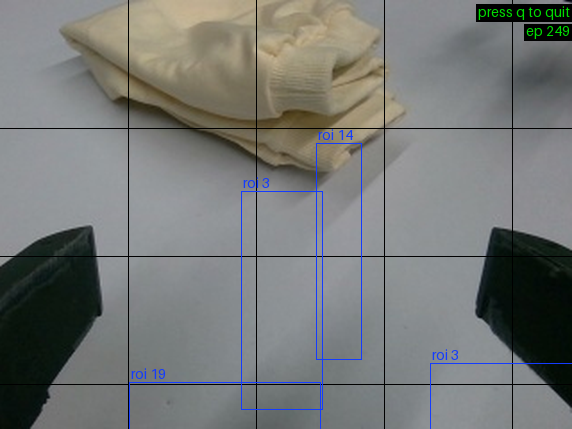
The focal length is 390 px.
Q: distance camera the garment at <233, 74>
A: 7.1 inches or so.
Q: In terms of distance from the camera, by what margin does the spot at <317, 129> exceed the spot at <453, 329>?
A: Estimated 1.2 inches.
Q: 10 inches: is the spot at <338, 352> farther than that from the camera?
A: Nope
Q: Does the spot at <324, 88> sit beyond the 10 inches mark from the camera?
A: Nope
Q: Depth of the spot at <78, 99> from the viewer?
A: Somewhere near 9.8 inches.
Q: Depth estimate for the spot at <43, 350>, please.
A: Roughly 2.4 inches.
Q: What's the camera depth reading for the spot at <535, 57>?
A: I'd estimate 14.5 inches.
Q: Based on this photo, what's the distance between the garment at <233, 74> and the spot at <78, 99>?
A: Somewhere around 5.3 inches.
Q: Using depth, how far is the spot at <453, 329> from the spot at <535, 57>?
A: 12.3 inches
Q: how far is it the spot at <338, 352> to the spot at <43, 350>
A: Roughly 4.8 inches.
